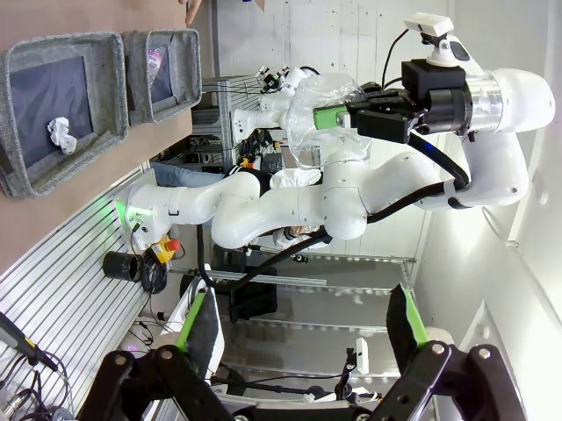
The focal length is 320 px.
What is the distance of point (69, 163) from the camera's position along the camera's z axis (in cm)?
44.3

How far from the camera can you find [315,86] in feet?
1.114

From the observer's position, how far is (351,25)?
9.362 feet

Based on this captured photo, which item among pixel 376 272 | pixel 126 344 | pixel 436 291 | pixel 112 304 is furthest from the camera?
pixel 376 272

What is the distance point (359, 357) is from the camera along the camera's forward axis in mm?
589

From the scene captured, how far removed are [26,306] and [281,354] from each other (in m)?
3.094

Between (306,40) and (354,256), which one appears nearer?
(306,40)

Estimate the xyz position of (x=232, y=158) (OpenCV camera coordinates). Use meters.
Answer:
(-0.334, -0.369, 2.015)

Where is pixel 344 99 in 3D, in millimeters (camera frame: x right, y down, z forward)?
(68, -131, 339)

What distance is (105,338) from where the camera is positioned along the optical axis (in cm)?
80.0

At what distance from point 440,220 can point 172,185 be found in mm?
3011

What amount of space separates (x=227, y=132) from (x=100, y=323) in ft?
4.736

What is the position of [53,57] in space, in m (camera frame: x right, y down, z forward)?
(-0.392, -0.269, 0.389)

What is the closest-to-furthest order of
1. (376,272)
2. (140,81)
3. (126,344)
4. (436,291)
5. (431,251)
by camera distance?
(140,81)
(126,344)
(436,291)
(431,251)
(376,272)

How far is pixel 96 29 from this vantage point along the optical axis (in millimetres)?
487

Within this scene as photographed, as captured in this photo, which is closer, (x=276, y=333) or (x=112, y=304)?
(x=112, y=304)

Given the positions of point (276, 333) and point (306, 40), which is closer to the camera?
point (306, 40)

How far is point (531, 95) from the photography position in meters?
0.296

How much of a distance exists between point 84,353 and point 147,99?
68.1 centimetres

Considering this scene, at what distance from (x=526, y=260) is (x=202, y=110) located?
2.452m

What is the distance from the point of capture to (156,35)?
2.248 ft

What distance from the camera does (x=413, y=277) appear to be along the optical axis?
4.347 m

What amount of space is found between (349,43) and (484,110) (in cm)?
316.8
